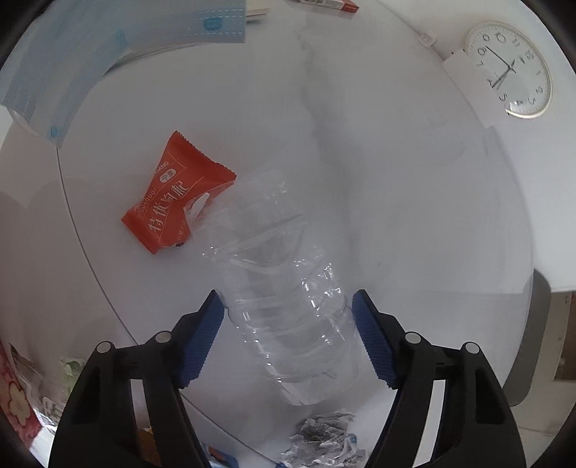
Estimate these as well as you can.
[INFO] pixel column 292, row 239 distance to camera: 15.1 centimeters
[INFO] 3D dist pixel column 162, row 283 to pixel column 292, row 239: 9.3 centimeters
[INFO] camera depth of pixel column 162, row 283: 12.8 centimeters
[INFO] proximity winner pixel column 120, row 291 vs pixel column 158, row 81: pixel column 120, row 291
